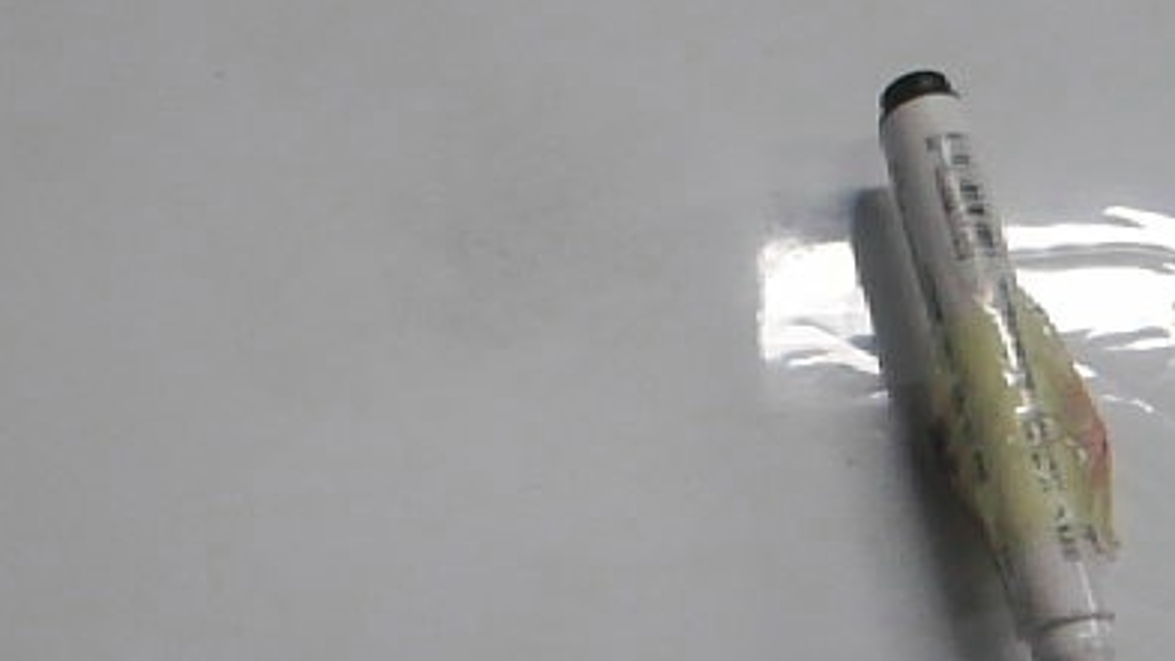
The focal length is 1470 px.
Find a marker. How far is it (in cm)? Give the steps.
Location: (1018, 438)
Opposite edges: (942, 459), (1087, 395)
Apparent size = sqrt((1087 - 942)**2 + (459 - 395)**2) = 158 px
True size ~ 2.8 cm
Depth = focal length * true size / apparent size = 1470 * 2.8 / 158 = 26.1 cm
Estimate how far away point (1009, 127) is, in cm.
29.2
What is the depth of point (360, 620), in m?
0.259
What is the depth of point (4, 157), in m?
0.287
